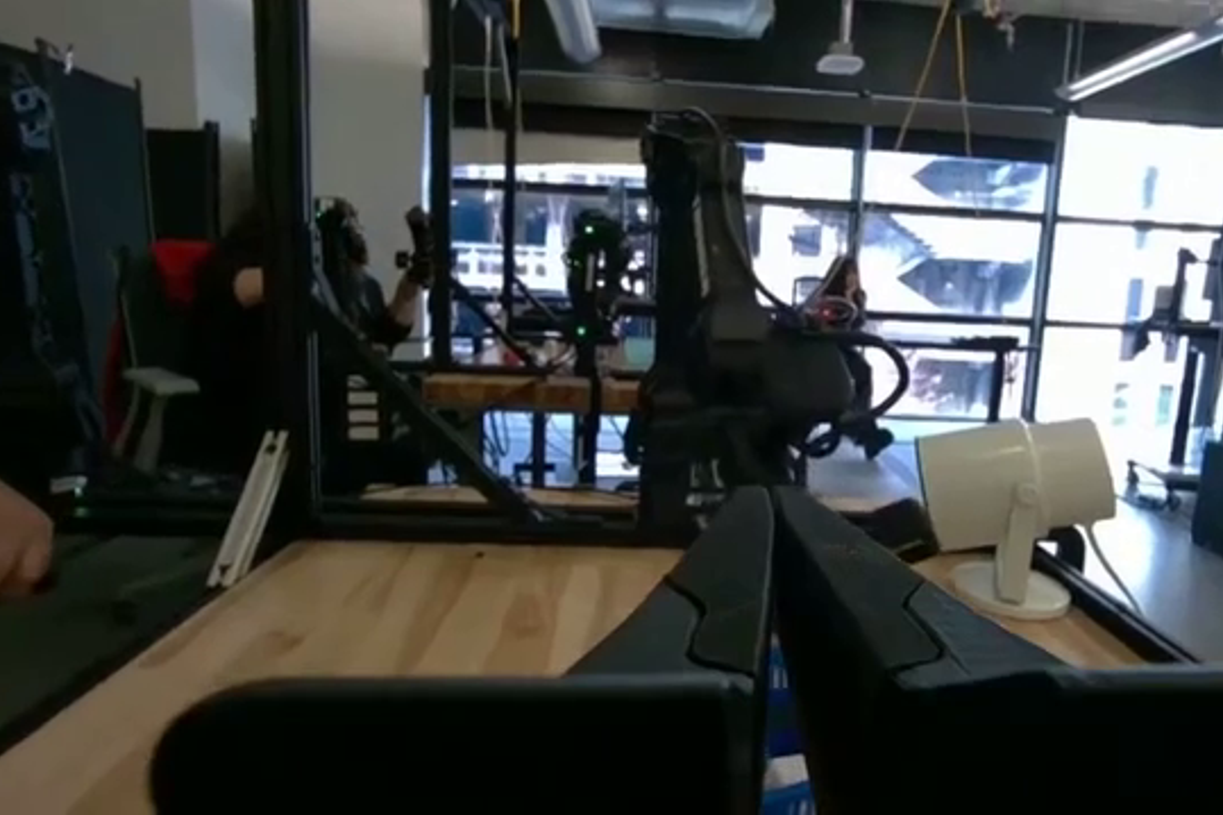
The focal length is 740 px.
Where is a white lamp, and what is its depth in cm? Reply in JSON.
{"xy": [1015, 484], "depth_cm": 61.4}
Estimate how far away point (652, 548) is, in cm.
74.3
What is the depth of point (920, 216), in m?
4.265
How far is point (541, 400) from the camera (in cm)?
172.0
